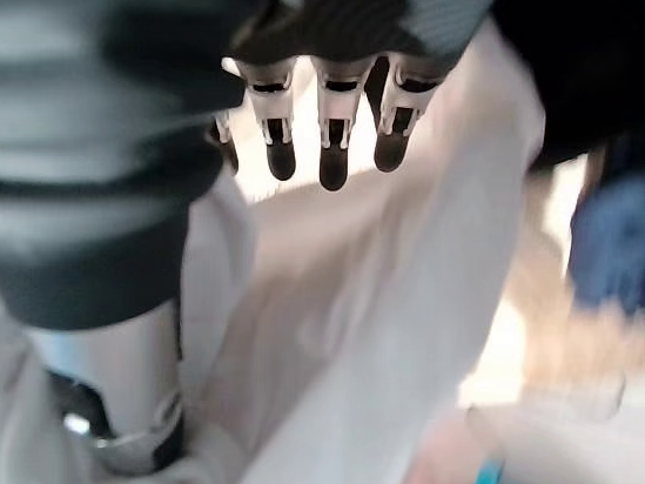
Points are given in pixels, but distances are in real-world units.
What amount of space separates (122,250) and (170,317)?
3.6 centimetres

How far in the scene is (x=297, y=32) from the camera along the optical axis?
0.072 metres

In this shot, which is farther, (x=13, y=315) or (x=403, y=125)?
(x=403, y=125)

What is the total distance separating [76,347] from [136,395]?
3.1 cm

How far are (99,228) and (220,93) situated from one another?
0.032 metres

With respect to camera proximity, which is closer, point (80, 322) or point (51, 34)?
point (51, 34)

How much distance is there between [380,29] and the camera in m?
0.076

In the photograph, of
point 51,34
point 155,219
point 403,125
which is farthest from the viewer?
point 403,125

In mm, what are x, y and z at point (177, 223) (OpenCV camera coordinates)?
(-30, -4, 74)

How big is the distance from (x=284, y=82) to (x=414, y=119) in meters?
0.052

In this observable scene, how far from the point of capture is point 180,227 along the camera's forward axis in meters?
0.077

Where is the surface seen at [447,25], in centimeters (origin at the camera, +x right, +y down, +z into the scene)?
(2.4, -4.2, 7.9)

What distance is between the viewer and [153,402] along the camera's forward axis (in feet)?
0.349

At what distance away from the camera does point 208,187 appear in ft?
0.241

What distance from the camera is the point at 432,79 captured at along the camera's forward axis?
10.6 centimetres

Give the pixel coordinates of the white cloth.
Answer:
[385, 320]

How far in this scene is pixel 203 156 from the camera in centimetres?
7.1

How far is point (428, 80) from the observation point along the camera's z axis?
10.7 centimetres
